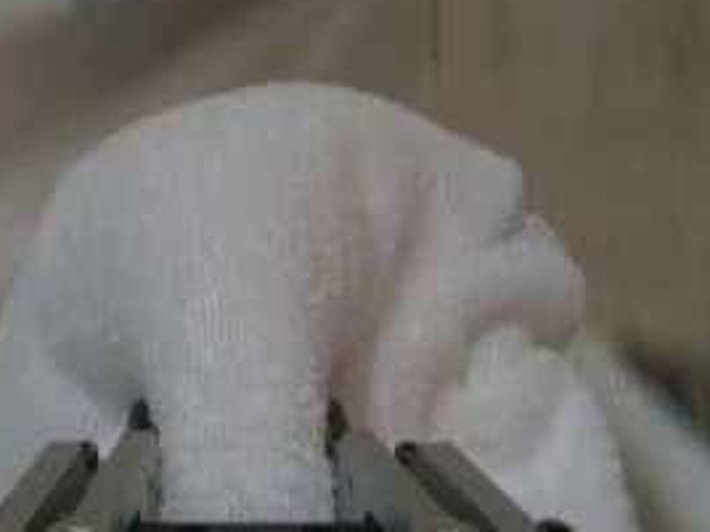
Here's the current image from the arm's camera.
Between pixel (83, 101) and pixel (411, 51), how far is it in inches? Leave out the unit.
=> 17.7
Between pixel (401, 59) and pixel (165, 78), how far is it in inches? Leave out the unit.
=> 14.9
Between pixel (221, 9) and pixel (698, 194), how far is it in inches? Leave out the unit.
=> 15.6
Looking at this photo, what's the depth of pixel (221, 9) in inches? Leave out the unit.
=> 22.8
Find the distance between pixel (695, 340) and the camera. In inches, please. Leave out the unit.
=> 23.7
